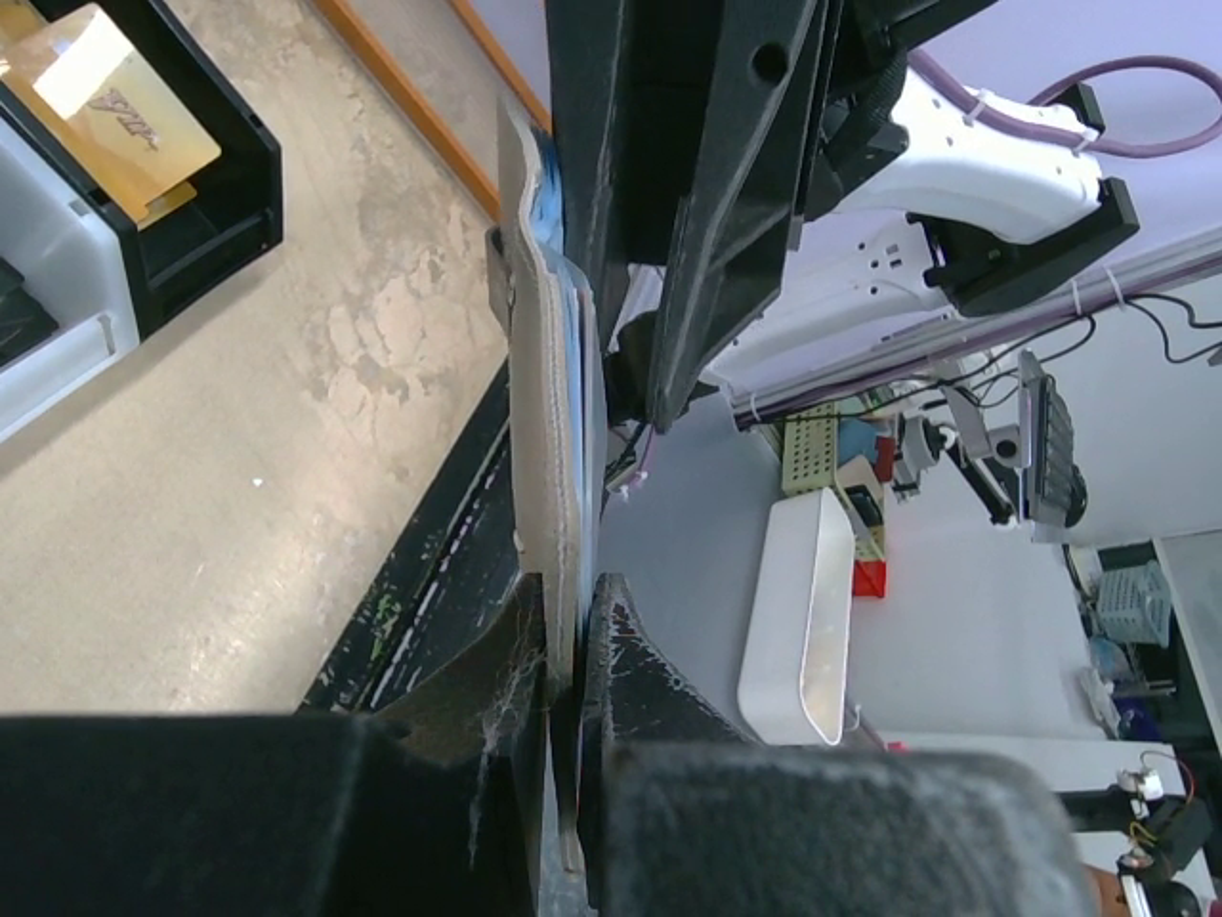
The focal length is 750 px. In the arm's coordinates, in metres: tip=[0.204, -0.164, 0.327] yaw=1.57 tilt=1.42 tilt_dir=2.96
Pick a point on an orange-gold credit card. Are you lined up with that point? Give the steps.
Orange-gold credit card: pixel (79, 75)
Where the gripper would land if lowered vertically: (31, 741)
Gap right in the picture ≈ -0.094 m (measured in the arm's xy plane; from this camera angle, the point appears right of the landing spot)
Gap up in the picture ≈ 0.306 m
Picture right, in the arm's axes = (cos(yaw), sin(yaw)) = (cos(1.57), sin(1.57)) = (0.001, 1.000)
Picture up, in the arm's axes = (-sin(yaw), cos(yaw)) = (-1.000, 0.001)
Move = gap right × picture right + gap up × picture up = -0.094 × (0.001, 1.000) + 0.306 × (-1.000, 0.001) = (-0.306, -0.094) m
Goal = tip + move = (0.204, -0.164) + (-0.306, -0.094) = (-0.102, -0.258) m
Distance to move = √((-0.306)² + (-0.094)²) = 0.320 m
Lined up (within 0.02 m)? 0.320 ≥ 0.02, so no
